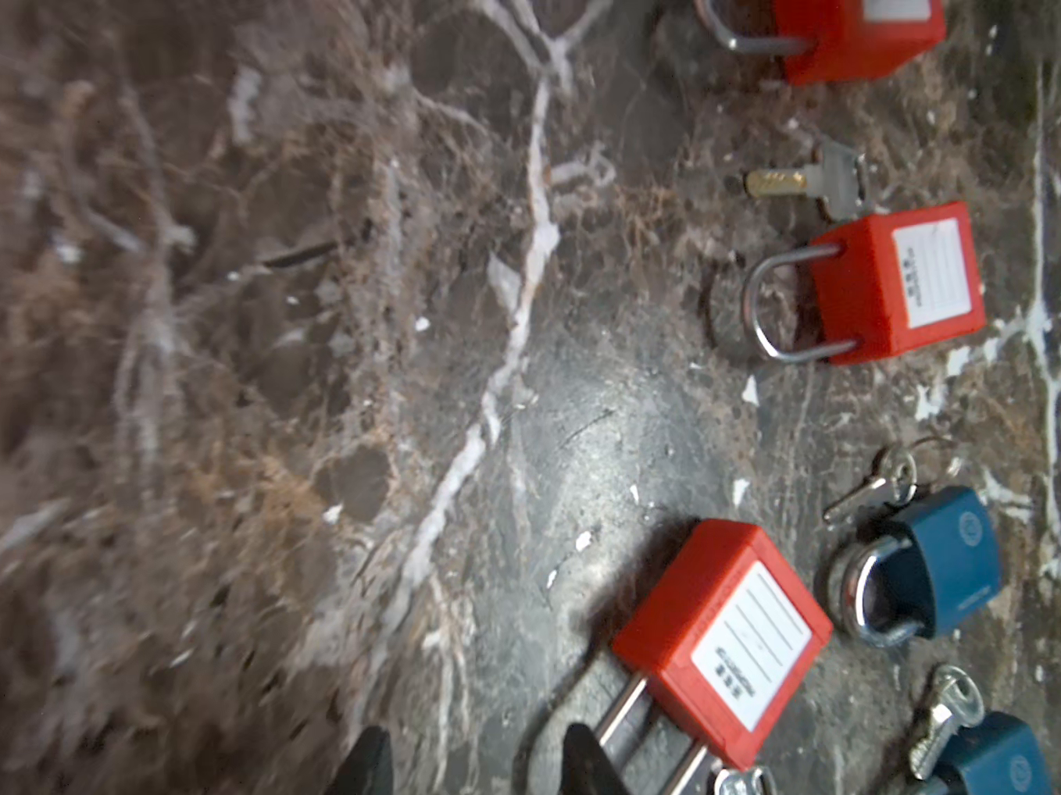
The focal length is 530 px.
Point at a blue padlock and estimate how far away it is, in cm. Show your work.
Position in the image: (934, 554)
Opposite edges: (887, 519), (958, 626)
Size in the image = √((958 - 887)² + (626 - 519)²) = 128 px
Physical size ≈ 4.0 cm
Depth = focal length · physical size / size in the image = 530 · 4.0 / 128 = 16.6 cm
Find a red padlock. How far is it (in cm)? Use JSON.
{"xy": [891, 265], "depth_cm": 15.1}
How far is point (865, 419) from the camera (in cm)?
17.5
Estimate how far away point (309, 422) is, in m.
0.117
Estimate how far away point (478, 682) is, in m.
0.129
